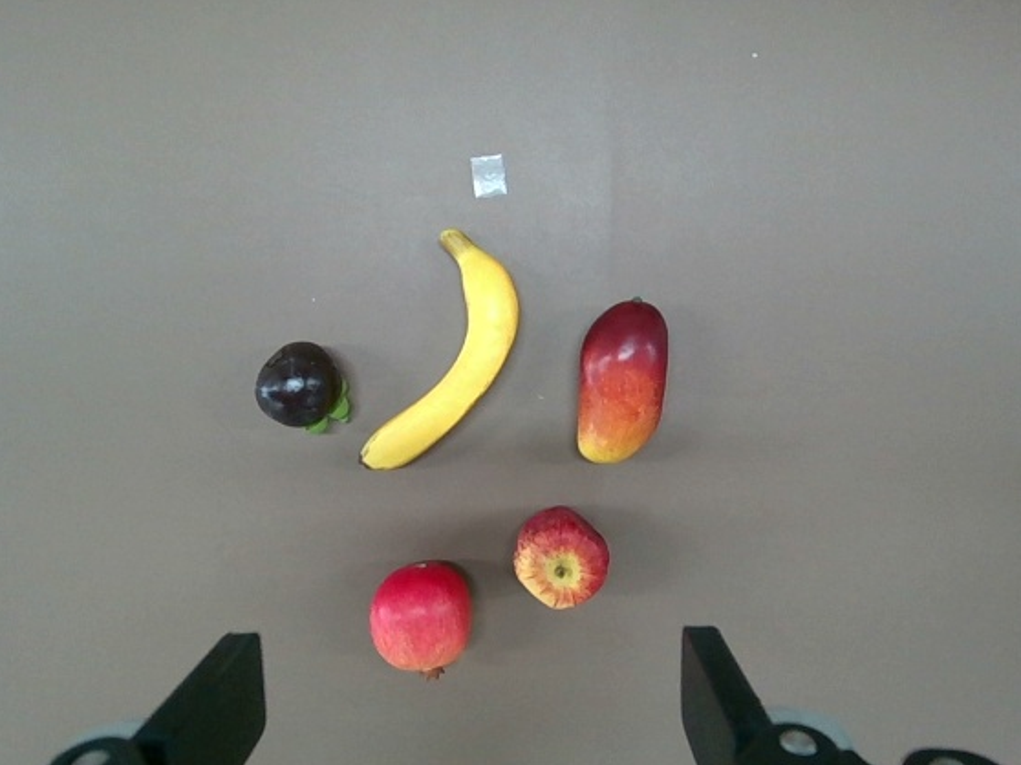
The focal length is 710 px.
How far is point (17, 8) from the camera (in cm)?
51.9
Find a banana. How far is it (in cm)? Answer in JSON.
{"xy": [429, 420], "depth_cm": 52.2}
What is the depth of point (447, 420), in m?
0.523
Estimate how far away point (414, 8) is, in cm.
51.7
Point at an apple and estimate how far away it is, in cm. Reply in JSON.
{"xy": [562, 553], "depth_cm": 50.9}
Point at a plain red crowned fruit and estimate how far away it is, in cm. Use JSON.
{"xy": [419, 608], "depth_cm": 51.4}
